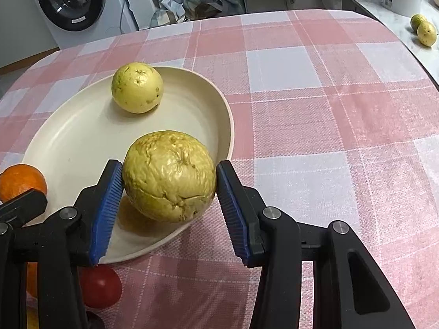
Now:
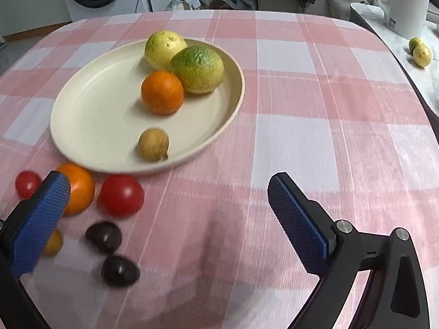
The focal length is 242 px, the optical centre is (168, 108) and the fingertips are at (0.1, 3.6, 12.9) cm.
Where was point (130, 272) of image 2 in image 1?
out of view
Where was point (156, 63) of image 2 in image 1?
[128, 106]
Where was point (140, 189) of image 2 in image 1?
[117, 277]
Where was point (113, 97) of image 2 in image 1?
[84, 149]
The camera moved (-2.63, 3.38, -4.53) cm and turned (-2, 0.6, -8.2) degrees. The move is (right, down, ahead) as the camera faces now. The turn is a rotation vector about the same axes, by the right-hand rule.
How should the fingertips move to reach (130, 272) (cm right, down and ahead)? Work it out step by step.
Match in image 1: out of view, so can't triangulate
Depth by eye ≈ 11.6 cm
Right of the camera ≈ -2.2 cm
Down from the camera ≈ 9.6 cm
From the fingertips = (right, down, depth) − fingertips = (-2.2, 9.6, 11.6) − (0.1, 3.6, 12.9) = (-2.3, 6.0, -1.3) cm
Between the fingers? no
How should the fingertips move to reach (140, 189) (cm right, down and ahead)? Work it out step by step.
Match in image 1: (117, 277)
Lens distortion: too large to triangulate
Depth by eye ≈ 15.8 cm
Right of the camera ≈ -1.9 cm
Down from the camera ≈ 5.5 cm
From the fingertips = (right, down, depth) − fingertips = (-1.9, 5.5, 15.8) − (0.1, 3.6, 12.9) = (-2.0, 1.9, 2.9) cm
Between the fingers? no
